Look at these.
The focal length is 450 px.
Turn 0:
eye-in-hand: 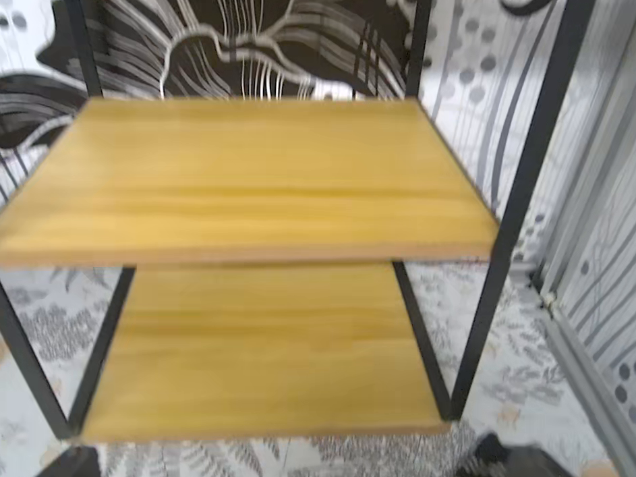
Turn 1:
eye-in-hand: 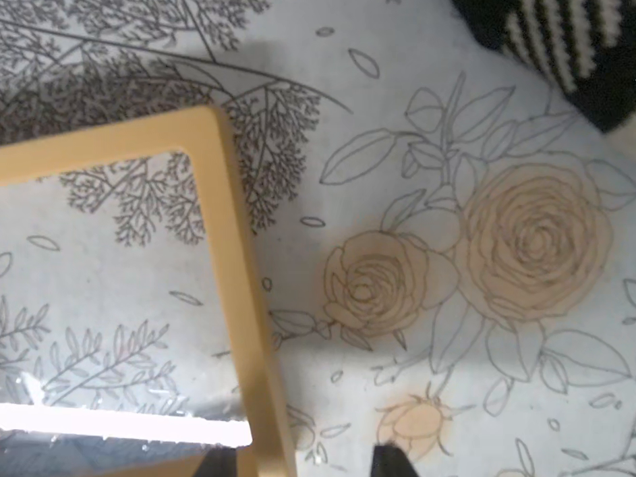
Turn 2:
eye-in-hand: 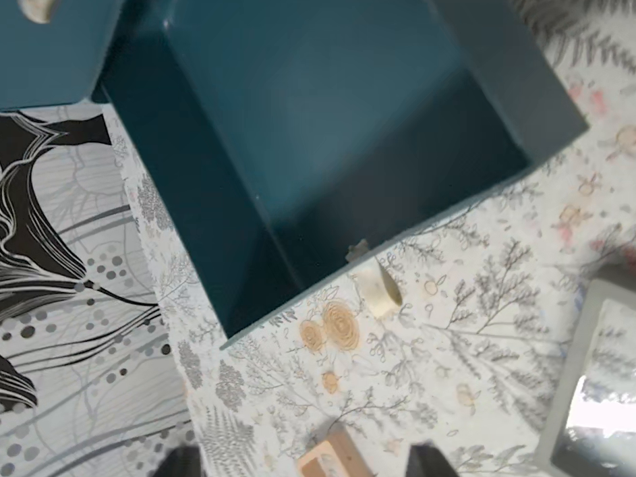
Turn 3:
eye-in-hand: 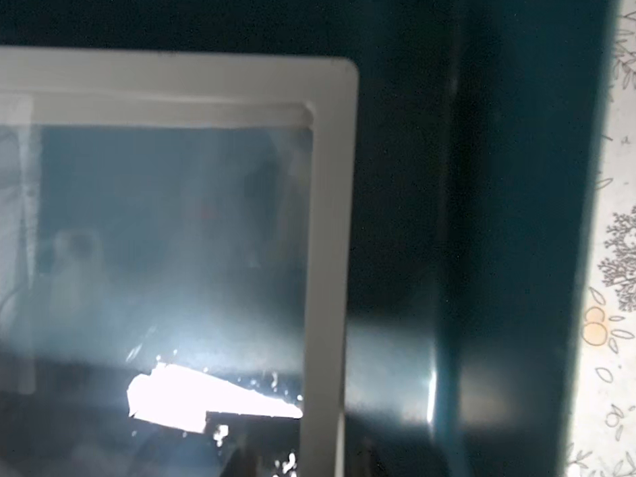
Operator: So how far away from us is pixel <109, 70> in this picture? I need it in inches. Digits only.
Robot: 3.2
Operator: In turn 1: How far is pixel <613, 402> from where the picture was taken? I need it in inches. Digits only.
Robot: 5.1
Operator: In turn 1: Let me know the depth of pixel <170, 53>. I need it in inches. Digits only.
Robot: 4.0
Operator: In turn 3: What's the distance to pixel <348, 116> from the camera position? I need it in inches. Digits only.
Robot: 3.4
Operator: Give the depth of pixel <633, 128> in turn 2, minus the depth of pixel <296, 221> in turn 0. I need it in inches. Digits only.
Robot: -2.7
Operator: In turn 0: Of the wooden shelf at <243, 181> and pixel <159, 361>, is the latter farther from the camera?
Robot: yes
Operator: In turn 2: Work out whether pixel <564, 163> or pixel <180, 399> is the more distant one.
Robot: pixel <180, 399>
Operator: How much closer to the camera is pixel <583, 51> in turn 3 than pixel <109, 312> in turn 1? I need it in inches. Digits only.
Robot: 2.0
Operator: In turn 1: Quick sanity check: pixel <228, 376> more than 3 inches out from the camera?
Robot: yes
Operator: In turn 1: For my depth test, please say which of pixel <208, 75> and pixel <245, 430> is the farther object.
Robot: pixel <245, 430>
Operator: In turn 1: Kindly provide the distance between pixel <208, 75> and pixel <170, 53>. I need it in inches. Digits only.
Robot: 0.4
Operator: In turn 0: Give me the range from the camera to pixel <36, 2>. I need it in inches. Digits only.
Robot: 16.0
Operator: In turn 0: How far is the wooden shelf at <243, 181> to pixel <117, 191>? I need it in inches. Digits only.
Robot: 3.2
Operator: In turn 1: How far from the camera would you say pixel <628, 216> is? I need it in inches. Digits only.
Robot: 4.6
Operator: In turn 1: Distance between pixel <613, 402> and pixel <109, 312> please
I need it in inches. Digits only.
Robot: 5.4
